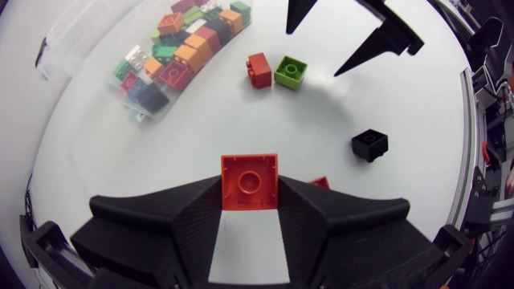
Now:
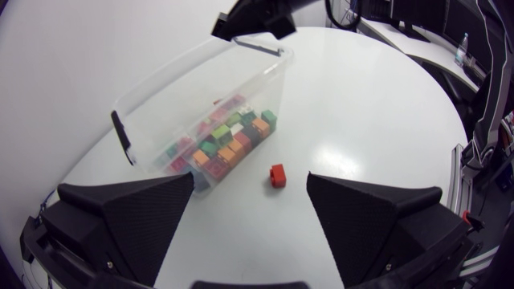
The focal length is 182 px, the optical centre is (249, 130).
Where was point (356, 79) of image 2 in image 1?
out of view
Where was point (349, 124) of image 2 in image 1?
[345, 17]
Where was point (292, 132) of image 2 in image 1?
[273, 22]
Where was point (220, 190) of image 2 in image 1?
[183, 103]
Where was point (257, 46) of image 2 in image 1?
out of view
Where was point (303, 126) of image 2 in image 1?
hidden
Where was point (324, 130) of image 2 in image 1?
[315, 20]
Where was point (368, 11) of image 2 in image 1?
out of view
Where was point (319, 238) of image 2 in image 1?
[330, 156]
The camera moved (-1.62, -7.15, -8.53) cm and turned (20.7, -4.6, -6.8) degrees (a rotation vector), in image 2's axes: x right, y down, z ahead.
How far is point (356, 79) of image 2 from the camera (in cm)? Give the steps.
Match in image 1: out of view, so can't triangulate
Estimated depth ≈ 48.2 cm
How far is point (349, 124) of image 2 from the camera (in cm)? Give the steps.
Match in image 1: (345, 17)
Lens distortion: too large to triangulate
Estimated depth ≈ 37.8 cm
